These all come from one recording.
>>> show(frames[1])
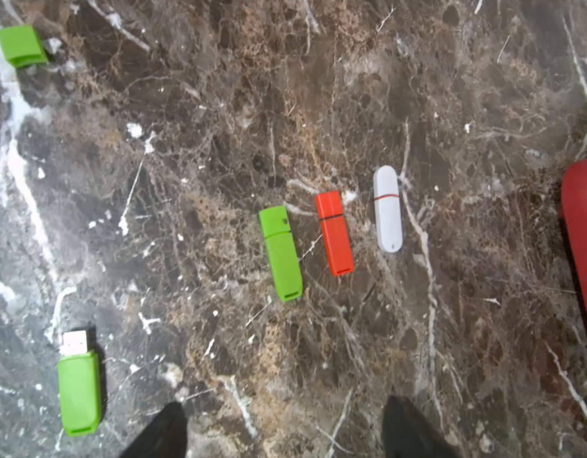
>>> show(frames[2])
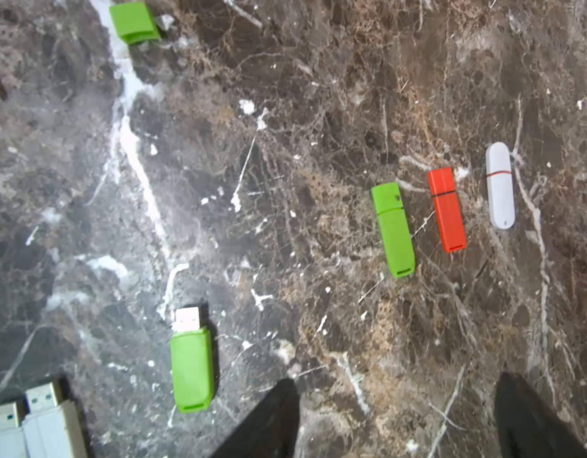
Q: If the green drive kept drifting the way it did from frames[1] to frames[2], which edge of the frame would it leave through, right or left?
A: right
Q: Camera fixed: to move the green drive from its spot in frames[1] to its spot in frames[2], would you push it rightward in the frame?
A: yes
